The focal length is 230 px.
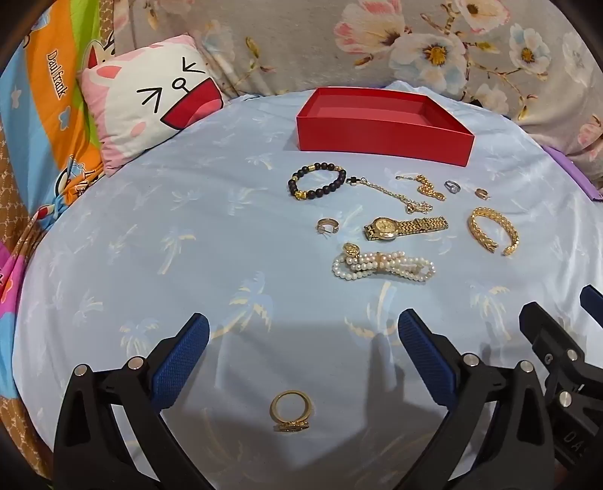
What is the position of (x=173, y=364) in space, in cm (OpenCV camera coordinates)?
(-4.8, 4.5, 6.9)

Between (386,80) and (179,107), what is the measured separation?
527mm

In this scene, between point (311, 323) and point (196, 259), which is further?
point (196, 259)

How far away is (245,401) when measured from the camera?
0.102m

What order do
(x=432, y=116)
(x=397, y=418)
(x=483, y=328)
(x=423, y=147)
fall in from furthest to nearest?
(x=432, y=116) > (x=423, y=147) > (x=483, y=328) > (x=397, y=418)

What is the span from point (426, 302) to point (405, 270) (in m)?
0.027

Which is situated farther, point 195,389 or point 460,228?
point 460,228

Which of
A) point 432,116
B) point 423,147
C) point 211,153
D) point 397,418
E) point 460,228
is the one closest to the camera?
point 397,418

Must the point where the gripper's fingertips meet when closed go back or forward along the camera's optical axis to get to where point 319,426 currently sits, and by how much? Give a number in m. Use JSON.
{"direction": "back", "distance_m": 0.040}

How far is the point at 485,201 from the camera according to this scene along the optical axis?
20.0 centimetres

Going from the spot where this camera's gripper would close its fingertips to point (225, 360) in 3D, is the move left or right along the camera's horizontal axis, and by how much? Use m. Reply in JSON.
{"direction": "left", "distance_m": 0.045}

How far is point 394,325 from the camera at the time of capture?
0.413 feet

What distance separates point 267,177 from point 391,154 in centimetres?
16.3

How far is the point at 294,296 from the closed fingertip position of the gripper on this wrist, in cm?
1.7

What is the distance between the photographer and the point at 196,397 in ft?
0.337

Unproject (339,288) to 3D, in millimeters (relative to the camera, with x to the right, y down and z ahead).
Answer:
(25, 29, 149)

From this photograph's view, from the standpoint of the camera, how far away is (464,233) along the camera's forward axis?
6.70 inches

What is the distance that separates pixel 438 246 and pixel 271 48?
2.021 feet

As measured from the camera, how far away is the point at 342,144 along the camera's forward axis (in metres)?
0.278

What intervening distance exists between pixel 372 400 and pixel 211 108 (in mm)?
627

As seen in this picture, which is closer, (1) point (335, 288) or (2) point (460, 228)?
(1) point (335, 288)

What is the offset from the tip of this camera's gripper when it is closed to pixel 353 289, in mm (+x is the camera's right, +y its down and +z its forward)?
(34, -6, 17)

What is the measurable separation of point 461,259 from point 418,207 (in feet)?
0.220

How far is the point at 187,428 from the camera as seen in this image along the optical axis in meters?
0.088

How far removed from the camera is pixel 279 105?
0.453m

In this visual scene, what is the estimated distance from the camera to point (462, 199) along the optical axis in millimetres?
203

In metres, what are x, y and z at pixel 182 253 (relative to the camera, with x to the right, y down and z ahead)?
(-0.103, 0.008, 0.182)
